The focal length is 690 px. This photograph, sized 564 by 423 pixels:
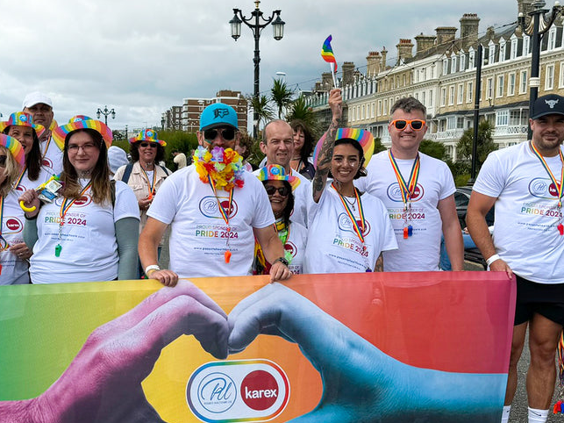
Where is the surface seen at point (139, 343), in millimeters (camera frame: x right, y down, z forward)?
(-738, 686, 3494)

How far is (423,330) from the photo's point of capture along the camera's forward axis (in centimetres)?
385

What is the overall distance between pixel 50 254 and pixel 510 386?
3.03 metres

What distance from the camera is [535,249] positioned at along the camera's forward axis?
431 cm

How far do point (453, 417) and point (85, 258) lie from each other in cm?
229

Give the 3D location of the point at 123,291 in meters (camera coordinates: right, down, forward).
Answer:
(-0.83, 0.42, 3.54)

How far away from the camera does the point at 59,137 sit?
4443 mm

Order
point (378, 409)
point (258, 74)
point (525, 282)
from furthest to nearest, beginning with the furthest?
point (258, 74)
point (525, 282)
point (378, 409)

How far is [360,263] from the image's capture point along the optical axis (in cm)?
413

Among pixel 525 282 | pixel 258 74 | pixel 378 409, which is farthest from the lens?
pixel 258 74

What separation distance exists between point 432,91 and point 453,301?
8021cm

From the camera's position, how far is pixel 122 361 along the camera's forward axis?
3.46 m

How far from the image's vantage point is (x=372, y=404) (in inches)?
144

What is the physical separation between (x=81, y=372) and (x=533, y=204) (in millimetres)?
2863

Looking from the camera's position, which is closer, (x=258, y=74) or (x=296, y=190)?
(x=296, y=190)

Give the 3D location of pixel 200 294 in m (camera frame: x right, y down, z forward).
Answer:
(-0.44, 0.44, 3.61)

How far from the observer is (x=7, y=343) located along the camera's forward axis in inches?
135

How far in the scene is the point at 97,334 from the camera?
3.47 meters

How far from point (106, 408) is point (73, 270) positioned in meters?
0.85

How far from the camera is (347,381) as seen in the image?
365 centimetres

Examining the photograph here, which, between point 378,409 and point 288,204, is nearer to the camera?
point 378,409

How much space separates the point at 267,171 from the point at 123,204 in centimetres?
110
